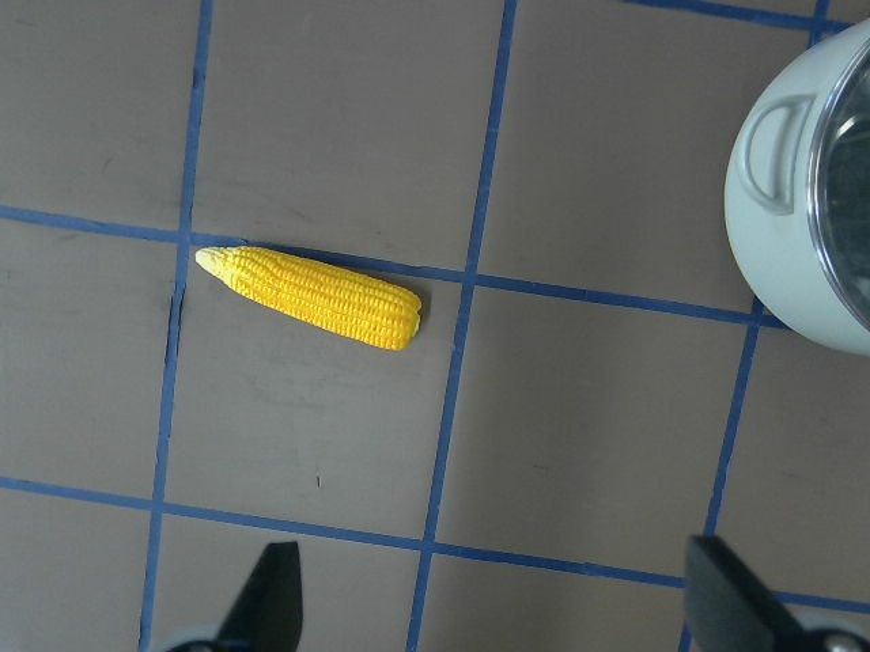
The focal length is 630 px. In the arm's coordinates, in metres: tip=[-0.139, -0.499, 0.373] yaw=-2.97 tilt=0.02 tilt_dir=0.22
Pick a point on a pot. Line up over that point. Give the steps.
Pot: pixel (779, 258)
Where the gripper would land: (464, 348)
Error right in the image ≈ 0.216 m
Error up in the image ≈ 0.072 m
Image right, in the arm's axes = (cos(yaw), sin(yaw)) = (cos(-2.97), sin(-2.97)) = (-0.985, -0.171)
Image up, in the arm's axes = (-sin(yaw), cos(yaw)) = (0.171, -0.985)
Move = error right × image right + error up × image up = 0.216 × (-0.985, -0.171) + 0.072 × (0.171, -0.985) = (-0.200, -0.108) m
New position = tip + move = (-0.139, -0.499) + (-0.200, -0.108) = (-0.339, -0.607) m
Distance to move = √((-0.200)² + (-0.108)²) = 0.227 m
Already lined up (within 0.02 m)? 0.227 ≥ 0.02, so no
